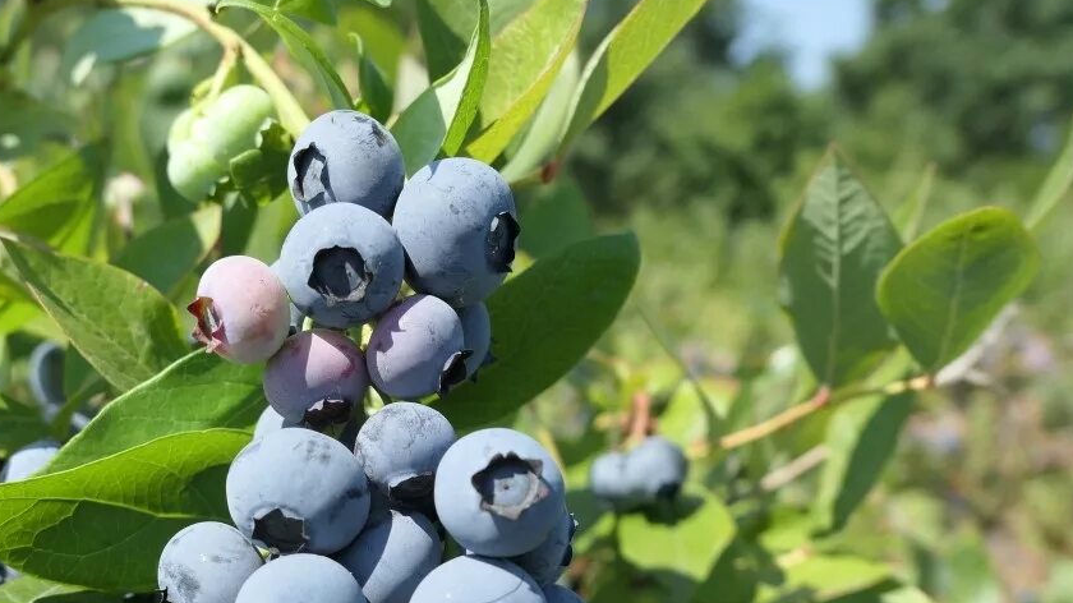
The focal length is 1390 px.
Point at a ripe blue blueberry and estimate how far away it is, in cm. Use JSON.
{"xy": [457, 230], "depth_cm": 16.1}
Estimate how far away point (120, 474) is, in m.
0.165
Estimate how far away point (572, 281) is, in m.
0.189
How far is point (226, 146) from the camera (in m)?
0.200
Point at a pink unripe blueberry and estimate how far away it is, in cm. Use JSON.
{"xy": [242, 311], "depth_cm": 15.9}
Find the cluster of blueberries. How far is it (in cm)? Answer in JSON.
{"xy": [378, 484], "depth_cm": 16.4}
